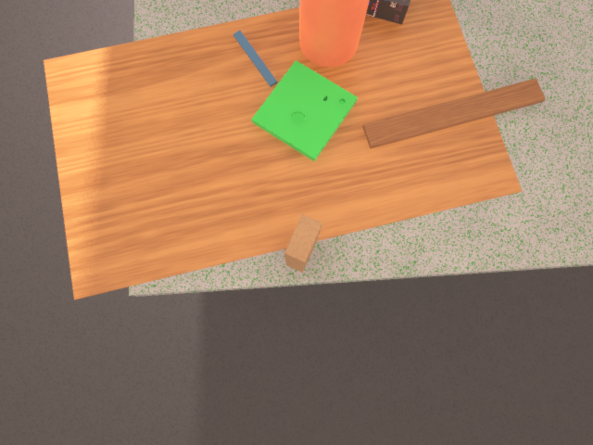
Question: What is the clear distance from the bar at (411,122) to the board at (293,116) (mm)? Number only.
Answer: 24

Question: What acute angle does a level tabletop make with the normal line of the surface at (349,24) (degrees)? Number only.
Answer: 1

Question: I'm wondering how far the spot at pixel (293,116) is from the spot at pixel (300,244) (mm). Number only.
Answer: 192

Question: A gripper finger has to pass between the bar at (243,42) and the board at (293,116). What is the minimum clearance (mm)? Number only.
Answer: 5

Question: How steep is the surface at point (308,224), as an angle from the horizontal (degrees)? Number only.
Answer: 0

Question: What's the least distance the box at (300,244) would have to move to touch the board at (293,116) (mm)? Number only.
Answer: 88

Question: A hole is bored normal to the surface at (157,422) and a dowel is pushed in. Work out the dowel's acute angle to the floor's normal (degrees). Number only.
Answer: 0

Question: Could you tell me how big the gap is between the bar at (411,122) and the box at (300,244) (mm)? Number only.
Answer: 129

